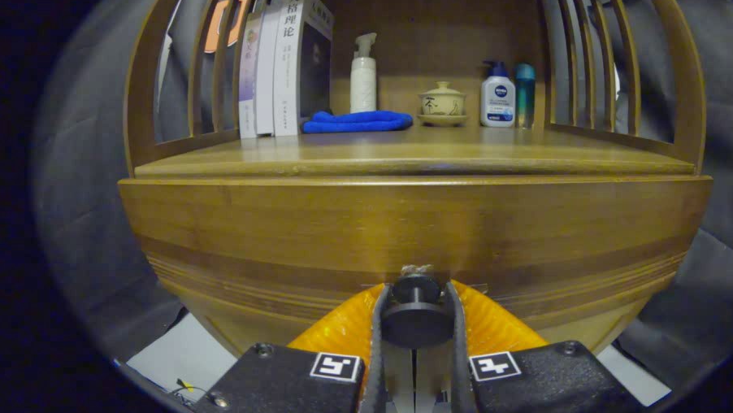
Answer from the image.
What's the distance from my viewpoint to the spot at column 494, row 366 in cm? 5.8cm
What's the distance from my viewpoint to the drawer at column 414, row 228 in cm? 14.1cm
What's the distance from my viewpoint to the bench at column 414, row 158 in cm? 14.7cm
What's the distance from my viewpoint to the spot at column 228, row 111 in cm? 33.2cm
